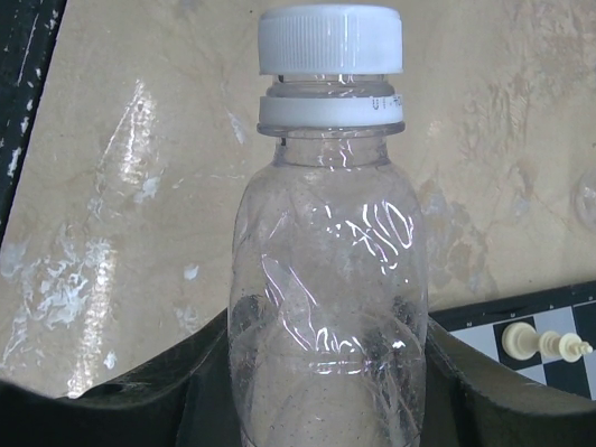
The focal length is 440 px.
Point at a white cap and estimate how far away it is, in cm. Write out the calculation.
Pixel: (325, 38)
Opposite edges: (259, 39), (401, 39)
Size in the image = 401 − 259 = 142 px
True size ≈ 2.8 cm
Distance = focal length × true size ÷ size in the image = 440 × 2.8 ÷ 142 = 8.7 cm
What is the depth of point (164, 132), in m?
0.284
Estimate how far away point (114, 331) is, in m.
0.264
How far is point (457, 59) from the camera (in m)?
0.349
